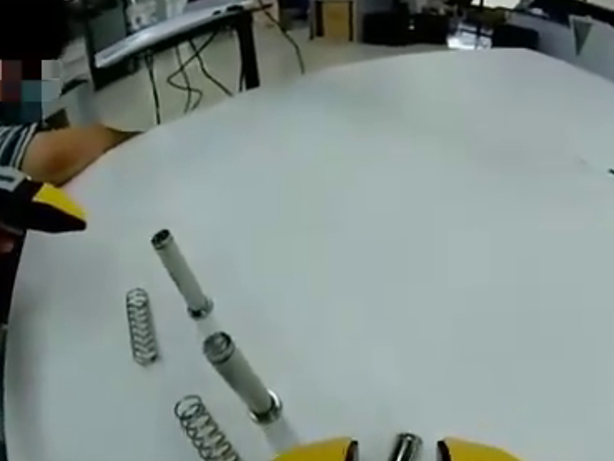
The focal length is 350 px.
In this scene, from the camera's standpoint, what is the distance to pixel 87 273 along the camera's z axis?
0.264 metres

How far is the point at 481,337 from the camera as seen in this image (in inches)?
6.26

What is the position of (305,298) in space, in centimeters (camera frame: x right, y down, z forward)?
(-0.1, 3.9, 20.0)

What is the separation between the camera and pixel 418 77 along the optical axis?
52.8 cm

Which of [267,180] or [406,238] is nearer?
[406,238]

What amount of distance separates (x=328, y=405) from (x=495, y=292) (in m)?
0.115

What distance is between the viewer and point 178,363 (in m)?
0.179

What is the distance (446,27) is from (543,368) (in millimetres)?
4905

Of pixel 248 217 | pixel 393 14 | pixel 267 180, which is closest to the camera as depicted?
pixel 248 217

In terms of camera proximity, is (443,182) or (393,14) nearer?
(443,182)

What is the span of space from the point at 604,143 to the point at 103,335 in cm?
56.2

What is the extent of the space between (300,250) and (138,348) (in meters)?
0.122

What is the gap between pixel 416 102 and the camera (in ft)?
1.418

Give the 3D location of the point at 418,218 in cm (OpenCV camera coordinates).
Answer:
(7.8, -0.9, 24.1)

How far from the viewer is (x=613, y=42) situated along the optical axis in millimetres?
652

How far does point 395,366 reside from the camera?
0.156 m

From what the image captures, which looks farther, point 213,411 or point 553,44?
point 553,44

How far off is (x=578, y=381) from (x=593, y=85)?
2.564 ft

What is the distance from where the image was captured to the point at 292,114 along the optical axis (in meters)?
0.442

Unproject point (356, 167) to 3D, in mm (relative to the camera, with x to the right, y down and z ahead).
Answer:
(43, -57, 310)

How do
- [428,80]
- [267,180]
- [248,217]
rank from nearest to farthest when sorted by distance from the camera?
[248,217] → [267,180] → [428,80]

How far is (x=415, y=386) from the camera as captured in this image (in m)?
0.146

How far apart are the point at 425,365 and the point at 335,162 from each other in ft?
0.702
